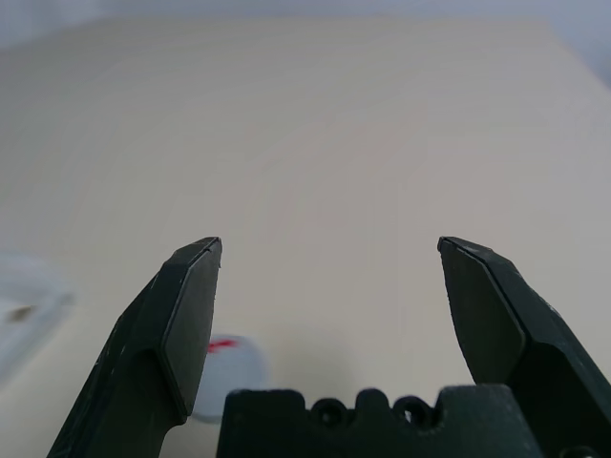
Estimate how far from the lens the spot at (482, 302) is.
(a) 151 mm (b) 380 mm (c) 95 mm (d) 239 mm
(c)
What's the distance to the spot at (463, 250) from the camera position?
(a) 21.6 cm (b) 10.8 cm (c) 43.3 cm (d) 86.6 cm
(b)
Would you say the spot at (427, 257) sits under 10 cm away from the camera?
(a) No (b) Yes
(a)
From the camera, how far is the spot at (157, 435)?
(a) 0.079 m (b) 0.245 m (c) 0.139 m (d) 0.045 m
(a)
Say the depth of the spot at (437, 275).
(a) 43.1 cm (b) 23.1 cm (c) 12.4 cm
(b)
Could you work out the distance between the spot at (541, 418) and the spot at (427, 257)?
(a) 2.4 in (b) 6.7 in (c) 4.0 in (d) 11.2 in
(b)
